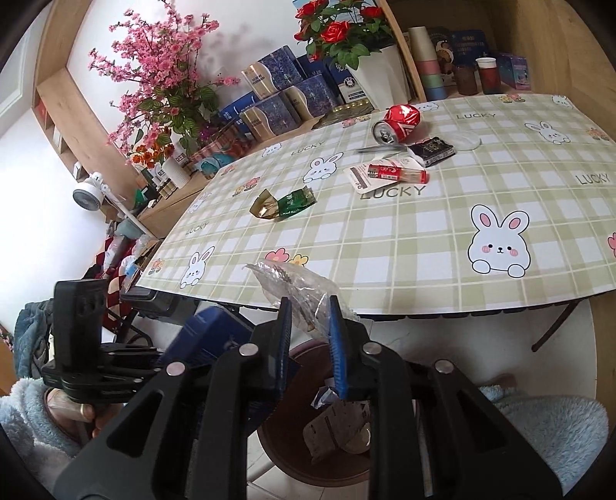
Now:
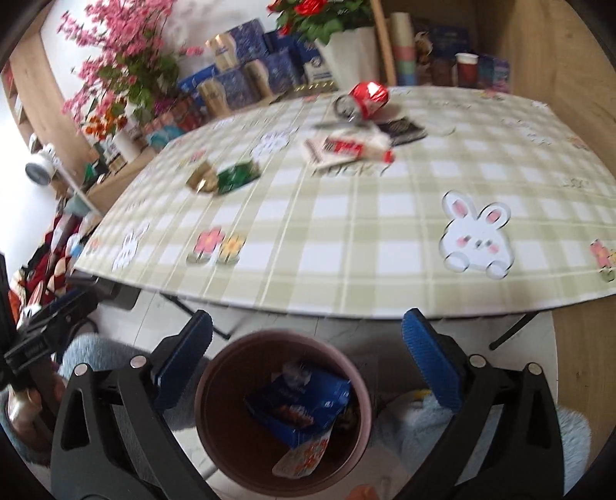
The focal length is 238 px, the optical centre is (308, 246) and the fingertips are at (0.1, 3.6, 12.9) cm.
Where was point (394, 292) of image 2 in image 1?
[430, 295]
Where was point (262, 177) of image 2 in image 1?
[317, 203]
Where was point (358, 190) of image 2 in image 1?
[399, 210]
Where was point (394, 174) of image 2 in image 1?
[429, 193]
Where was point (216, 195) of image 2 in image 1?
[277, 220]
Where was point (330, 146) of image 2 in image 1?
[373, 172]
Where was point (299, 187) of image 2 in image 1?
[350, 210]
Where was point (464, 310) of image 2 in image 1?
[487, 307]
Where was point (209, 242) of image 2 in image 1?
[275, 262]
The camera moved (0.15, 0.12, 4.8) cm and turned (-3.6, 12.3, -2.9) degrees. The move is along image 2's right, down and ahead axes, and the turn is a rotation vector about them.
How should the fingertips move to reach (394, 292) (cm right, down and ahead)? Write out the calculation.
Same point in image 1: (430, 295)
Lens distortion: too large to triangulate
Depth ≈ 16.3 cm
Right of the camera ≈ 6.3 cm
Down from the camera ≈ 3.4 cm
From the fingertips = (right, down, depth) - fingertips = (6.3, 3.4, 16.3) - (0.1, 3.6, 12.9) = (6.2, -0.2, 3.4) cm
Would the fingertips close on that exact spot? no
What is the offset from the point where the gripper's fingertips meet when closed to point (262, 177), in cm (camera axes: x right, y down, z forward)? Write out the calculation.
Same point in image 1: (317, 203)
Lens distortion: small
With the camera's turn undone = (317, 203) rotated by (3.6, -12.3, 2.9) degrees = (268, 186)
Parallax in y = 186 - 177 = 9 px, too small to triangulate
Depth ≈ 31.1 cm
Right of the camera ≈ -6.3 cm
Down from the camera ≈ -9.4 cm
From the fingertips = (right, down, depth) - fingertips = (-6.3, -9.4, 31.1) - (0.1, 3.6, 12.9) = (-6.4, -13.0, 18.2) cm
Would the fingertips close on that exact spot? no
